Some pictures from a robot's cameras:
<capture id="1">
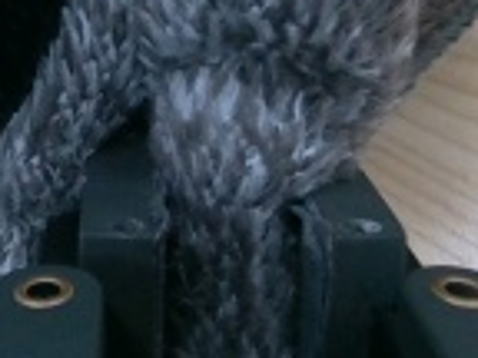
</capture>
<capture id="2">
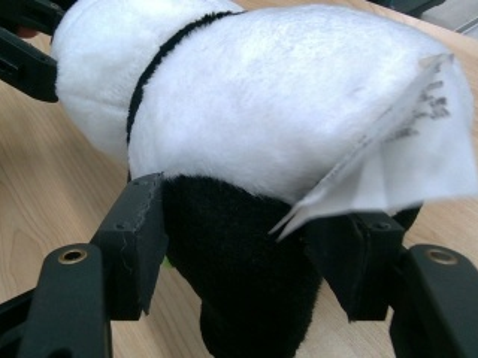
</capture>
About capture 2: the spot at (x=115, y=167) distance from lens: 0.26 meters
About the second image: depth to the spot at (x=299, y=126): 0.10 meters
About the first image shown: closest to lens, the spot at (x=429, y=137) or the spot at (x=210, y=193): the spot at (x=210, y=193)
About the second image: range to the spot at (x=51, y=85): 0.16 meters
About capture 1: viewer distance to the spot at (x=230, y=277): 0.08 meters
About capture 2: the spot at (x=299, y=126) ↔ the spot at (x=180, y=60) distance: 0.06 meters
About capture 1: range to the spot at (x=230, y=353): 0.08 meters
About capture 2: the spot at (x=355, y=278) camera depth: 0.08 meters
